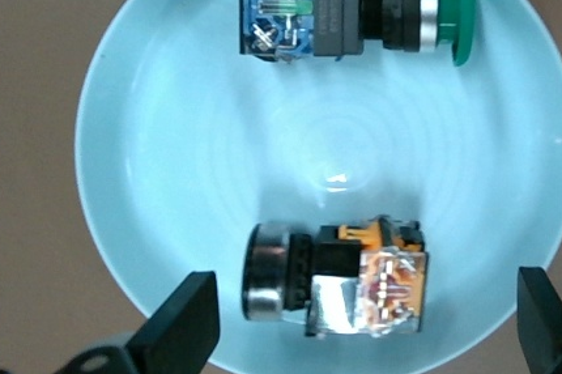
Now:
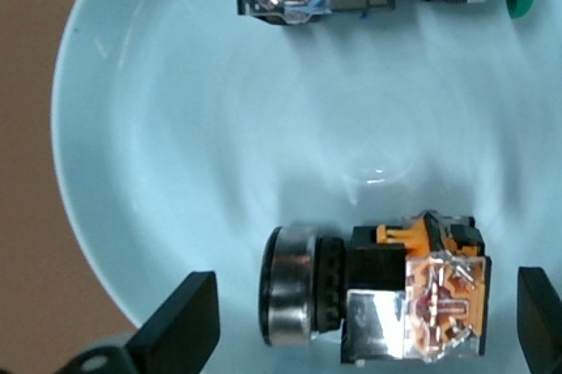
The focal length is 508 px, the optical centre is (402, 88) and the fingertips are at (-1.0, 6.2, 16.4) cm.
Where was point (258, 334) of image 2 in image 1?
[239, 310]
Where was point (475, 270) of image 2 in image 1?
[416, 262]
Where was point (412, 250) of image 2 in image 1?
[367, 245]
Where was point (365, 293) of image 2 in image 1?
[327, 279]
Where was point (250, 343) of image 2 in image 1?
[232, 318]
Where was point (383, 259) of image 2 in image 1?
[344, 251]
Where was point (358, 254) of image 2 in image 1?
[323, 247]
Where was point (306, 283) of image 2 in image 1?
[280, 269]
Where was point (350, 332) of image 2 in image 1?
[314, 310]
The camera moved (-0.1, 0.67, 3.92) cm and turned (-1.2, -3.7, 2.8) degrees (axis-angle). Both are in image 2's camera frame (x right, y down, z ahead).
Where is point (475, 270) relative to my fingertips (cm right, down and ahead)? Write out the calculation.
In image 1: (416, 262)
Lens distortion: small
With the camera's turn undone = (416, 262) rotated by (1.2, 3.7, -2.8) degrees = (457, 249)
Disparity in y = 249 - 270 = -21 px
Pixels from centre = 249 - 88 = 161 px
Depth = (focal length × move down - pixels from centre × move ahead) / disparity = (508 × 0.67 - 161 × 3.92) / (-21) = (340.36 - 631.12) / (-21) = -290.76 / (-21) = 13.8 cm
Right of the camera = (x - centre x) × depth / focal length = (475 - 402) × 13.8 / 508 = 2.0 cm
Down from the camera = (y - centre y) × depth / focal length = (270 - 88) × 13.8 / 508 = 4.9 cm
From the fingertips = (right, down, depth) - fingertips = (2.0, 4.9, 13.8) - (-1.0, 6.2, 16.4) = (3.0, -1.3, -2.6) cm
Between the fingers? maybe
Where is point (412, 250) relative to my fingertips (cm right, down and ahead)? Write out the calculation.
In image 1: (367, 245)
Lens distortion: small
With the camera's turn undone = (367, 245) rotated by (1.2, 3.7, -2.8) degrees = (407, 234)
Disparity in y = 234 - 250 = -16 px
Pixels from centre = 234 - 88 = 146 px
Depth = (focal length × move down - pixels from centre × move ahead) / disparity = (508 × 0.67 - 146 × 3.92) / (-16) = (340.36 - 572.32) / (-16) = -231.96 / (-16) = 14.5 cm
Right of the camera = (x - centre x) × depth / focal length = (412 - 402) × 14.5 / 508 = 0.3 cm
Down from the camera = (y - centre y) × depth / focal length = (250 - 88) × 14.5 / 508 = 4.6 cm
From the fingertips = (right, down, depth) - fingertips = (0.3, 4.6, 14.5) - (-1.0, 6.2, 16.4) = (1.3, -1.6, -1.9) cm
Between the fingers? maybe
